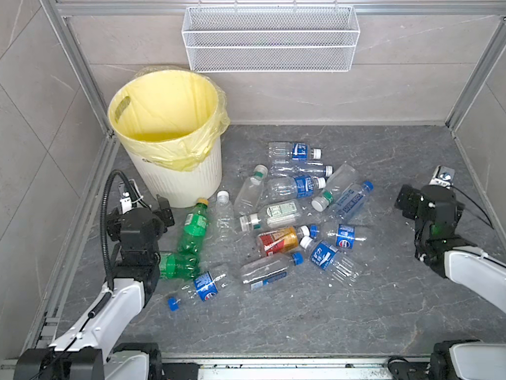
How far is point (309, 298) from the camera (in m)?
0.86
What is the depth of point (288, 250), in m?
0.92
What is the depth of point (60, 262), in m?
0.97
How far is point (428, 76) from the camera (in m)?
1.13
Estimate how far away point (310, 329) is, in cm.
82.4
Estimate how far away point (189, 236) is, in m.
0.92
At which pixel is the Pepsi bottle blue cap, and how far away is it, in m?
(205, 286), 0.827 m
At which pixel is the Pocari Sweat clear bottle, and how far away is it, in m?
(285, 187), 1.054 m
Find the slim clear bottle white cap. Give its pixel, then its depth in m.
(226, 232), 0.973 m
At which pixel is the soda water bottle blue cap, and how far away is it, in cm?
(354, 197), 98.2 cm
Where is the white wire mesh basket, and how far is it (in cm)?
(298, 47), 95.2 cm
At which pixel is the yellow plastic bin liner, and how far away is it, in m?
(174, 118), 1.033 m
